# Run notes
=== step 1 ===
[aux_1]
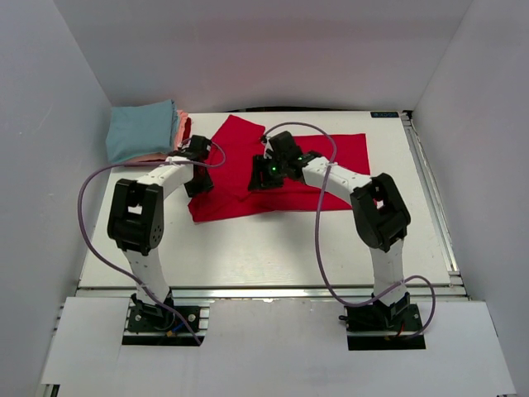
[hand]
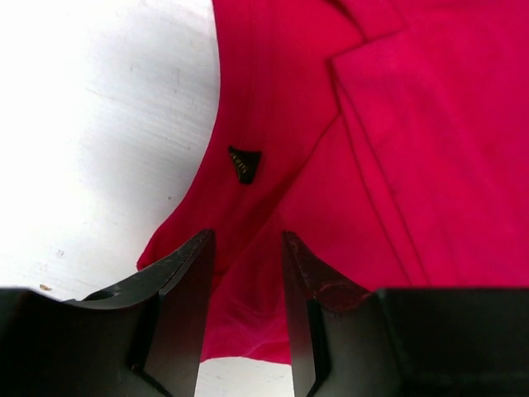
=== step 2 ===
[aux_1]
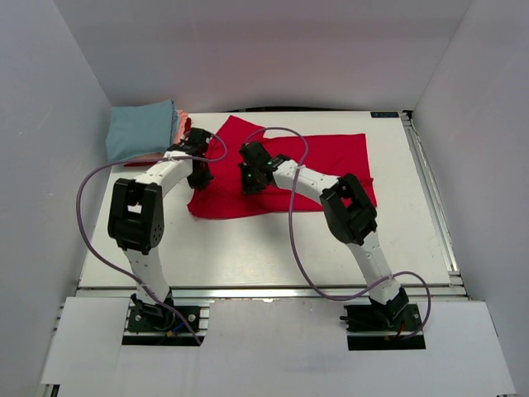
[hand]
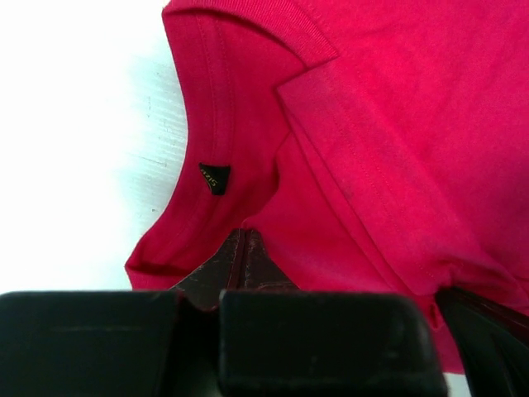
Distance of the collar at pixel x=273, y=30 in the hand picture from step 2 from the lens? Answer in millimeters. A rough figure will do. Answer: 141 millimetres
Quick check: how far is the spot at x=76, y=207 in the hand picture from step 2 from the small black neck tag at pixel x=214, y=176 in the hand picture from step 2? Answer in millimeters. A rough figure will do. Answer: 85 millimetres
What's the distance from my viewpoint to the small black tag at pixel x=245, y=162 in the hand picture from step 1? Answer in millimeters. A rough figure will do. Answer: 150 millimetres
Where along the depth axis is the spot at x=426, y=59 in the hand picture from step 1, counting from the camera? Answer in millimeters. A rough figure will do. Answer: 135 millimetres
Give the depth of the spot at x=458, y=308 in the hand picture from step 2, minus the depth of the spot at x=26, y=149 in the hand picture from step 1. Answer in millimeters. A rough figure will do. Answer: 26 millimetres
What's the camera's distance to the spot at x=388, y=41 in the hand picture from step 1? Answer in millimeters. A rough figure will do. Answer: 131 millimetres
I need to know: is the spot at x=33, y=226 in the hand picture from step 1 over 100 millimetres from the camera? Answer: yes
